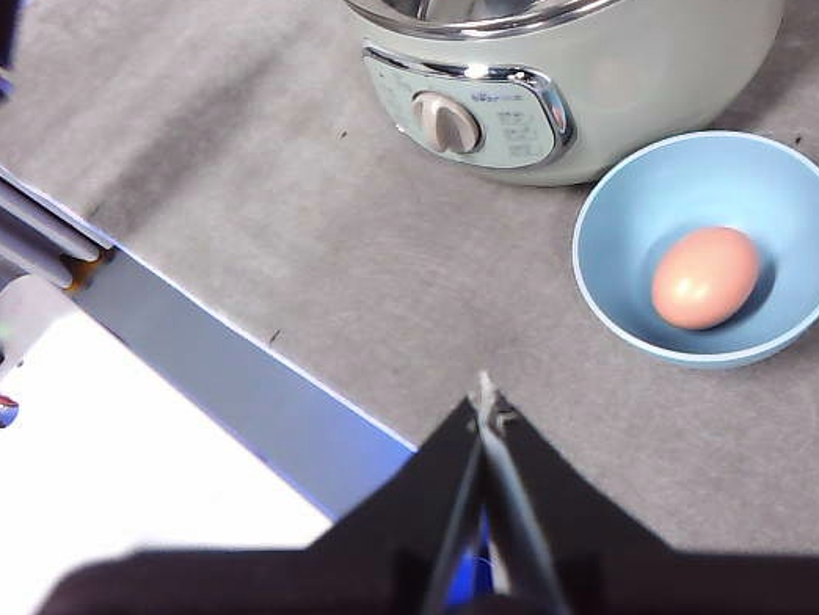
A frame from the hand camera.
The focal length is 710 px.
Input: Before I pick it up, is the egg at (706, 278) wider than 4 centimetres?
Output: Yes
